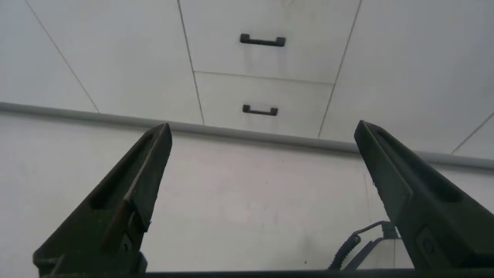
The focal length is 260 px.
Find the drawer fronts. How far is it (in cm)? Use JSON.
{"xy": [262, 73], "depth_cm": 65.1}
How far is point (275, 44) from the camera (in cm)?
56.4
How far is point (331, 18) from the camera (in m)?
0.52
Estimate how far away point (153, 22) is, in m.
0.59
